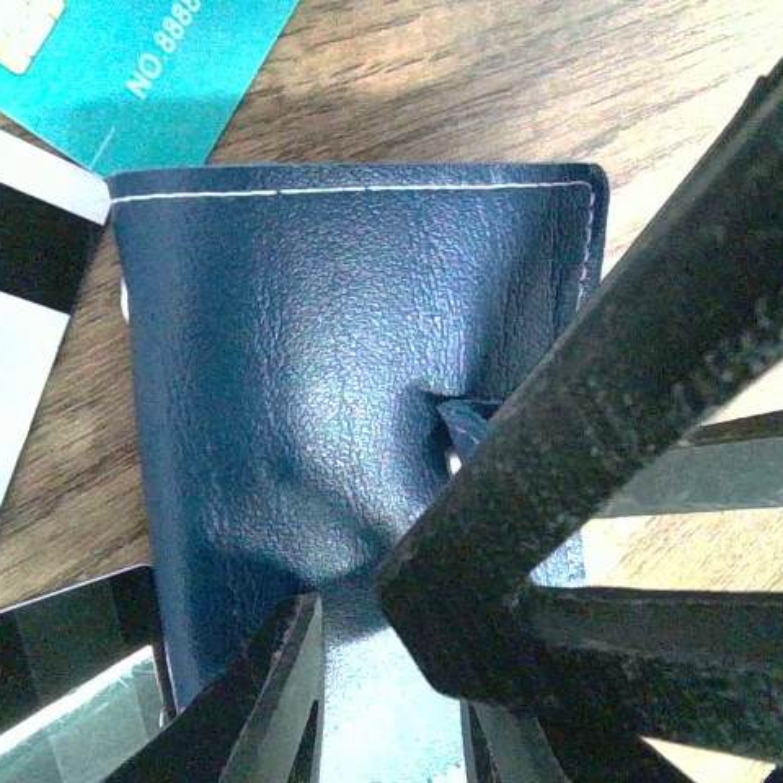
the teal rectangular plastic card @ (129, 82) horizontal side vs hand: left
hand-cam up/down offset from the gripper's centerline to the teal rectangular plastic card @ (129, 82): up by 7.4 centimetres
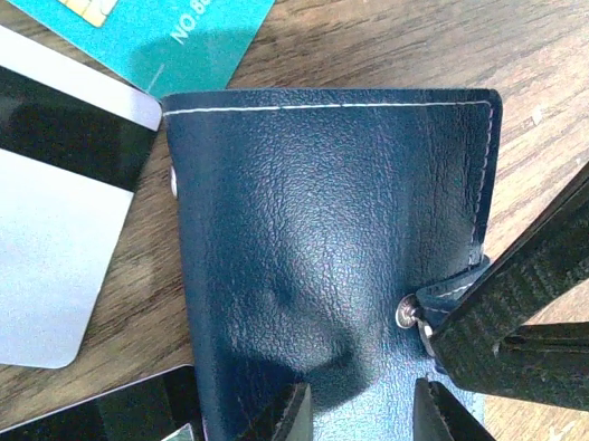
the teal rectangular plastic card @ (170, 34) horizontal side vs hand: left
hand-cam up/down offset from the gripper's centerline to the teal rectangular plastic card @ (170, 34): up by 7.4 centimetres
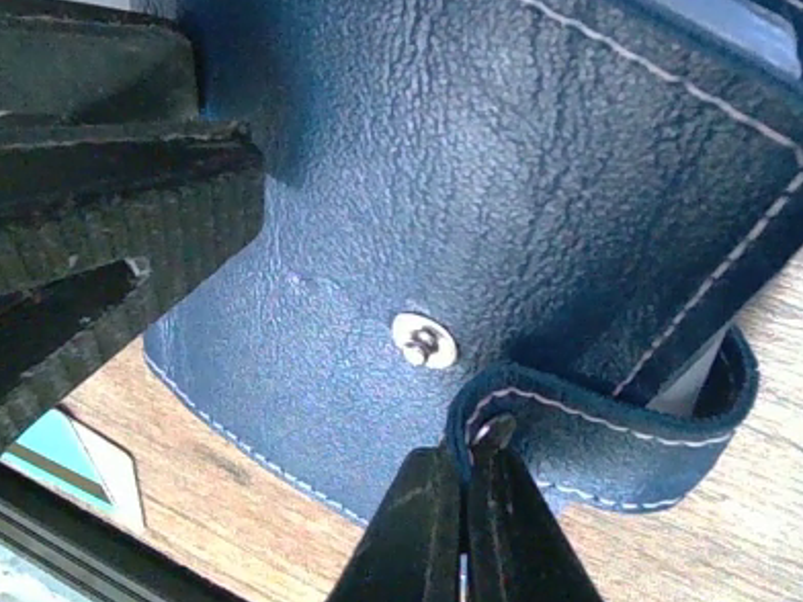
hand-cam up/down offset from the gripper's centerline to the dark blue wallet-like card holder @ (547, 105): up by 5.1 centimetres
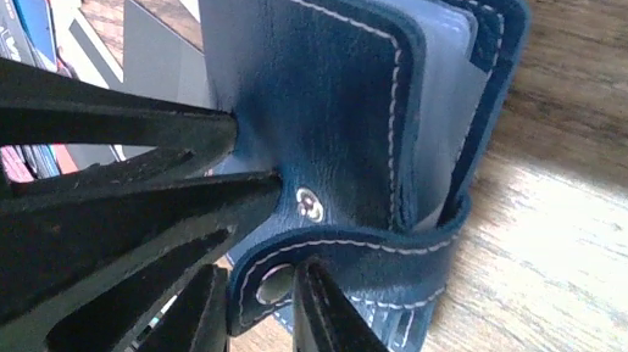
hand-cam up/down offset from the gripper's centerline to the card holder @ (362, 71): up by 4.5 centimetres
